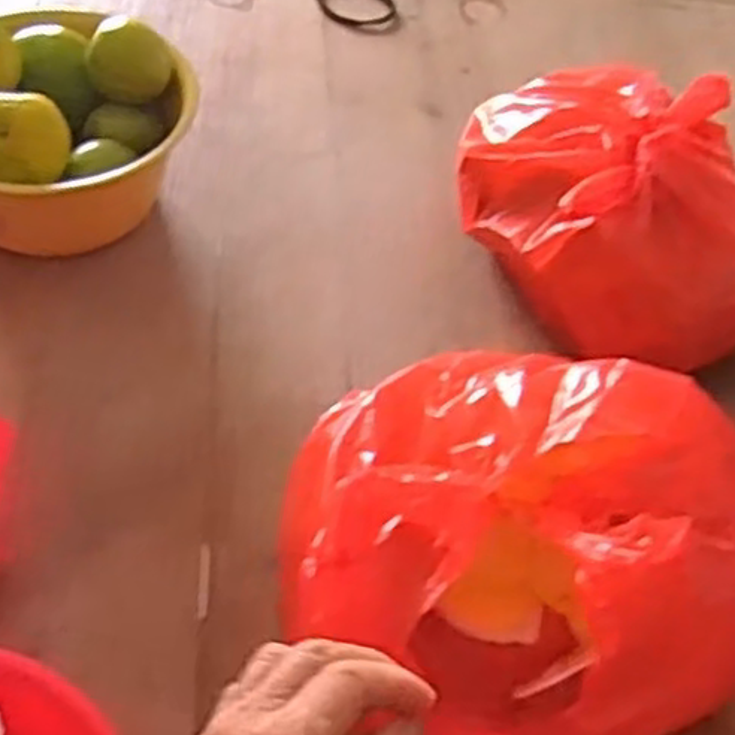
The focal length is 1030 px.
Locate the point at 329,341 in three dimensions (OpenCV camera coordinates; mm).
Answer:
(-24, -16, 628)

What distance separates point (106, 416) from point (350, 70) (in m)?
0.381

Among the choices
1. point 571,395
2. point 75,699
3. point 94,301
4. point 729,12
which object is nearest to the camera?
point 75,699

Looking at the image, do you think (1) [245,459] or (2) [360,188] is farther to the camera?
(2) [360,188]

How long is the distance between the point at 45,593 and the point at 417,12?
59.0cm

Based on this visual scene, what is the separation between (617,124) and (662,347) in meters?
0.141

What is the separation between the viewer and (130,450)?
56.3cm

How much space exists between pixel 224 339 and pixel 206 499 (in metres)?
0.109

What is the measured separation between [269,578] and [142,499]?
3.16 inches

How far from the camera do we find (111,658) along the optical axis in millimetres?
499

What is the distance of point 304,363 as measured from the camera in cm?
61.5

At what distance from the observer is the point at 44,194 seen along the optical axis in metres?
0.593

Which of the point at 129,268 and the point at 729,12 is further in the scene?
the point at 729,12

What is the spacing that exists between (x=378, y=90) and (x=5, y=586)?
0.477 m

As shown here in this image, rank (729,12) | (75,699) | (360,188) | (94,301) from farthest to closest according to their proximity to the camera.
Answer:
(729,12), (360,188), (94,301), (75,699)

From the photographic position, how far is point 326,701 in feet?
1.147

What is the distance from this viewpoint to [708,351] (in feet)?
1.973

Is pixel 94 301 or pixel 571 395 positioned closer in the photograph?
pixel 571 395

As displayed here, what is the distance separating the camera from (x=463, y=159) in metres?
0.664

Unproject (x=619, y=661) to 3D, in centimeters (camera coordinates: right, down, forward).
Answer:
(10.2, 11.9, 45.1)

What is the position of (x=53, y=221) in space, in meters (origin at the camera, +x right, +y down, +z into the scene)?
(-0.191, -0.088, 0.607)

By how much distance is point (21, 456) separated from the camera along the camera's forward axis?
0.547 metres

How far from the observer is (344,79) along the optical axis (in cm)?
80.5
